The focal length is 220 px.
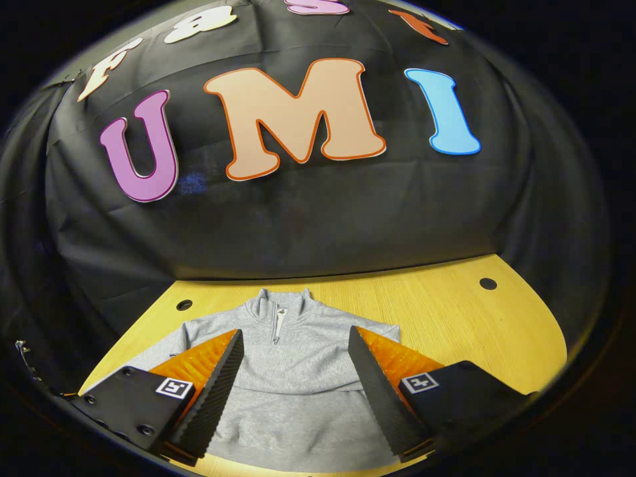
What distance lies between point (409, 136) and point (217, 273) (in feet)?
2.24

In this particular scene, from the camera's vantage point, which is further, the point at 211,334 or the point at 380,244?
the point at 380,244

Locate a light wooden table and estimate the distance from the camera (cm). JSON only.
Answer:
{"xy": [452, 318], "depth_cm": 36.9}

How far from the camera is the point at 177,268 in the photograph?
573 millimetres

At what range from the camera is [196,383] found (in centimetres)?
6.5

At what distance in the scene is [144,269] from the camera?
54.3 centimetres

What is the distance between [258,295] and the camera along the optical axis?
0.51 m

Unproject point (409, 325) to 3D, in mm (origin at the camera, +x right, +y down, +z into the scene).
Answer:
(199, 204, 385)

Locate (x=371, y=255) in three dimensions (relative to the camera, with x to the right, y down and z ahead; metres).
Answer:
(0.144, 0.050, 0.551)

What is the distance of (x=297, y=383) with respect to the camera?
260 millimetres

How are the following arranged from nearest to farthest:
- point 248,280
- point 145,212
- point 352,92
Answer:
point 352,92 → point 145,212 → point 248,280

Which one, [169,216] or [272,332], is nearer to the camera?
[272,332]

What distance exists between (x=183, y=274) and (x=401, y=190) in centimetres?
71.5

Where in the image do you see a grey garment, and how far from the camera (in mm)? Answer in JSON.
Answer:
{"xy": [293, 391], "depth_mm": 250}

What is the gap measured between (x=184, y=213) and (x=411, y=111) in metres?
0.65

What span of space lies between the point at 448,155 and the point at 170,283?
0.99 m

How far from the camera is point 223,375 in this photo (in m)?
0.08

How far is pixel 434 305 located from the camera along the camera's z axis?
42.1cm

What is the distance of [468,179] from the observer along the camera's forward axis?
44.5 centimetres
